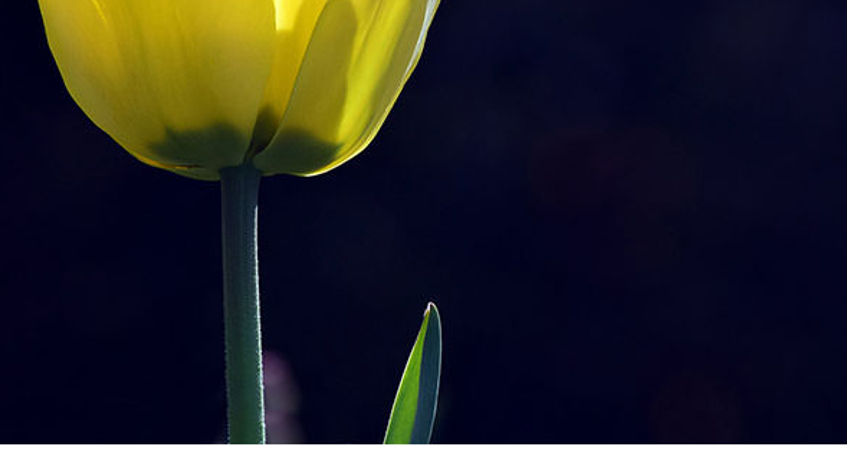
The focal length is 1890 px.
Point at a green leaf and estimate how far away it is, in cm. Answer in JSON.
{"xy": [419, 386], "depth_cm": 29.8}
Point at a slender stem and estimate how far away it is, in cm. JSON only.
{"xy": [242, 305], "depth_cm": 26.4}
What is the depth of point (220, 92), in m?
0.283
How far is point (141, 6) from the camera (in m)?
0.281
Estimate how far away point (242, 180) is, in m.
0.288
